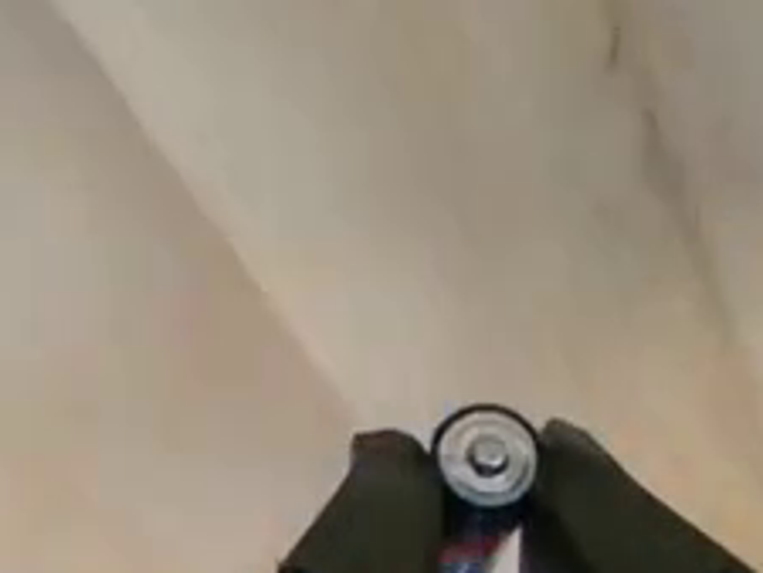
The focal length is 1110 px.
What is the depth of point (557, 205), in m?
0.11
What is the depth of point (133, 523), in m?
0.16
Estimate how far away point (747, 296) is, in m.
0.12
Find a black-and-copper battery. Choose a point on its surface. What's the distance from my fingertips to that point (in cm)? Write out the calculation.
Where the fingertips would meet: at (472, 492), depth ~ 10.9 cm
Black-and-copper battery: at (486, 439), depth ~ 10.1 cm
Forward = object depth - fingertip depth = 10.1 - 10.9 = -0.8 cm
Right of the fingertips ~ 0.1 cm
Down from the fingertips ~ -0.6 cm
Straight-line distance = sqrt(forward**2 + right**2 + down**2) = sqrt((-0.8)**2 + 0.1**2 + (-0.6)**2) = 1.0 cm
